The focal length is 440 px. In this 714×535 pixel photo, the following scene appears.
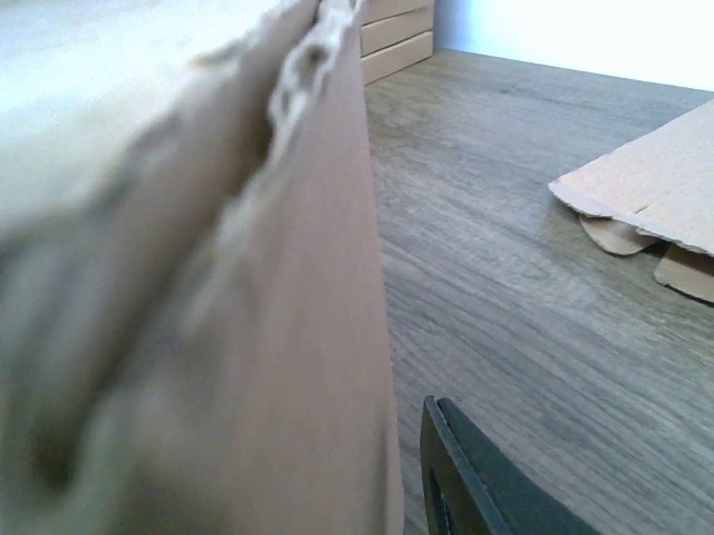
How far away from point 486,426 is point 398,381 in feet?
0.157

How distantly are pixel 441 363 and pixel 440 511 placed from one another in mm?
148

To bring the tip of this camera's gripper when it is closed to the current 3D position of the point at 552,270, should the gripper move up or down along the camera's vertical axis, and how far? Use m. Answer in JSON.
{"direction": "up", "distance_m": 0.033}

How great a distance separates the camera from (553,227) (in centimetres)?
29.9

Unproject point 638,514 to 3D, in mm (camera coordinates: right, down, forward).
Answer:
(111, 96, 168)

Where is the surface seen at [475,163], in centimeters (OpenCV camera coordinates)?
(10.5, -9.0, 37.6)

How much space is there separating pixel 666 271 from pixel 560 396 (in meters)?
0.109

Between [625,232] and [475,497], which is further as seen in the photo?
[625,232]

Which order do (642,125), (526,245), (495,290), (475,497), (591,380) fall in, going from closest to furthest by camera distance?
1. (475,497)
2. (591,380)
3. (495,290)
4. (526,245)
5. (642,125)

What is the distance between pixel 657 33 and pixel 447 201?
337 millimetres

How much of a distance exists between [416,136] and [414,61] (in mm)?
214

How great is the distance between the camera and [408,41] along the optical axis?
0.558 m

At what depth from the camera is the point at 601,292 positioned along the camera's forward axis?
25.2 centimetres

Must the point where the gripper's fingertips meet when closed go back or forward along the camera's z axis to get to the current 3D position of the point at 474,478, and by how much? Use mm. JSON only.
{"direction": "back", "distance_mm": 32}

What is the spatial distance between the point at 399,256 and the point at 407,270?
0.015 meters

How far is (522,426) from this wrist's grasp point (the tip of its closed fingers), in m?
0.135

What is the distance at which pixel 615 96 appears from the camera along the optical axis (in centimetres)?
43.7

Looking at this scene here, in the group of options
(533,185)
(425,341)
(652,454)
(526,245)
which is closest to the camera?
(652,454)

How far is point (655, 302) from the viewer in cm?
24.1

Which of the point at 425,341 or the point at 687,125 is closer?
the point at 425,341

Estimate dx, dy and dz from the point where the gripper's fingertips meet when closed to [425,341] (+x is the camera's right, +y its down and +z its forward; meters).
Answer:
(0.038, 0.007, 0.148)

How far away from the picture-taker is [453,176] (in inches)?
14.38

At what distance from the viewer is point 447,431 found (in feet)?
0.257

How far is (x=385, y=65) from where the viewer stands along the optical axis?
551 mm

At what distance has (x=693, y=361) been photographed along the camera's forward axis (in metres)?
0.212

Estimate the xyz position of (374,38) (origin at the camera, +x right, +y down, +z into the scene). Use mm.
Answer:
(23, -277, 523)

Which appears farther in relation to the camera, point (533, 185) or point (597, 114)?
point (597, 114)
